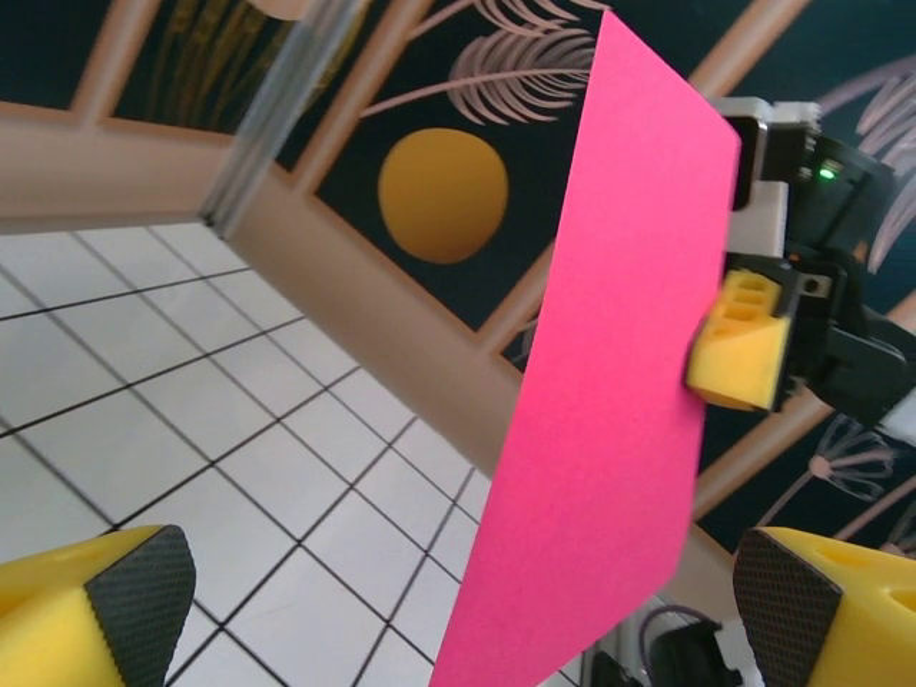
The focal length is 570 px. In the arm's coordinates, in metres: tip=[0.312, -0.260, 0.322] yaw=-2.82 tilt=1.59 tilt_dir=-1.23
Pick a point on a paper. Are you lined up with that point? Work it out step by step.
Paper: pixel (616, 387)
Going straight down, the gripper lands: below the image
Gap right in the image: about 0.045 m
Gap up in the image: about 0.079 m
Image right, in the arm's axes = (cos(yaw), sin(yaw)) = (cos(-2.82), sin(-2.82)) = (-0.949, -0.316)
Image up, in the arm's axes = (-sin(yaw), cos(yaw)) = (0.316, -0.949)
Move = gap right * image right + gap up * image up = 0.045 * (-0.949, -0.316) + 0.079 * (0.316, -0.949) = (-0.018, -0.089) m
New position = tip + move = (0.312, -0.260) + (-0.018, -0.089) = (0.294, -0.349) m
Distance to move = sqrt((-0.018)^2 + (-0.089)^2) = 0.091 m
Lined up (within 0.02 m)? 0.091 >= 0.02, so no
